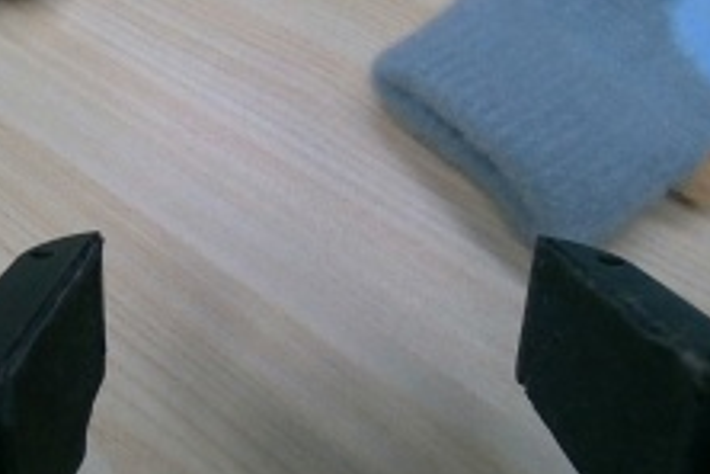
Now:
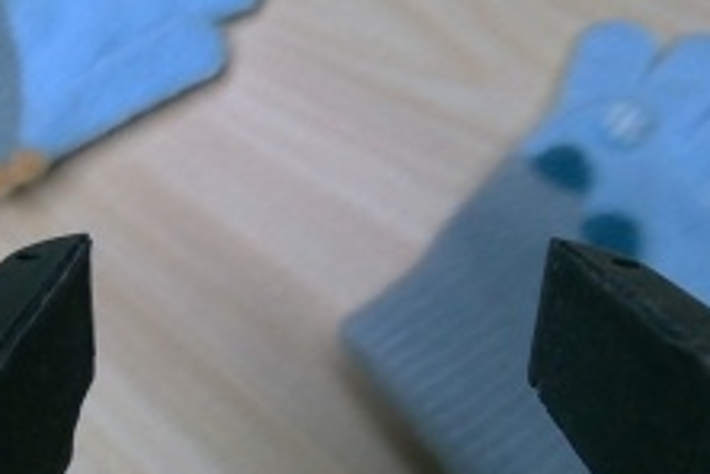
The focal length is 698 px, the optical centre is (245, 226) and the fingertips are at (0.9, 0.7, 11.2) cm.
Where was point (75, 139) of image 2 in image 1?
out of view
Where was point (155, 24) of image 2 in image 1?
out of view
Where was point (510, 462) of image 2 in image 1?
[566, 154]
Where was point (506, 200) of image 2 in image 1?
out of view
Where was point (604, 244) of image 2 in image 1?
out of view
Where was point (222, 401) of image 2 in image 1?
[247, 161]
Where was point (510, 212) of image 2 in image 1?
out of view
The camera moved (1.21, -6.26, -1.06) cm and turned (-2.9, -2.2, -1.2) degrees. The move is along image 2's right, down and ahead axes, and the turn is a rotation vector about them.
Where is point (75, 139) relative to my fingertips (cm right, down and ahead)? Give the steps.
Same point in image 1: out of view, so can't triangulate
Estimated depth ≈ 18.9 cm
Right of the camera = (x - centre x) · depth / focal length = (75 - 245) · 18.9 / 698 = -4.6 cm
Down from the camera = (y - centre y) · depth / focal length = (139 - 226) · 18.9 / 698 = -2.4 cm
From the fingertips = (right, down, depth) - fingertips = (-4.6, -2.4, 18.9) - (0.9, 0.7, 11.2) = (-5.5, -3.1, 7.7) cm
If I closed now, would that point be between the fingertips? no
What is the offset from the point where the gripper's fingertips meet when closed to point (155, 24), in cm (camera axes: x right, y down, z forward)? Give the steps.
Same point in image 1: out of view, so can't triangulate
Estimated depth ≈ 20.0 cm
Right of the camera = (x - centre x) · depth / focal length = (155 - 245) · 20.0 / 698 = -2.6 cm
Down from the camera = (y - centre y) · depth / focal length = (24 - 226) · 20.0 / 698 = -5.8 cm
From the fingertips = (right, down, depth) - fingertips = (-2.6, -5.8, 20.0) - (0.9, 0.7, 11.2) = (-3.5, -6.5, 8.8) cm
If I closed now, would that point be between the fingertips? no
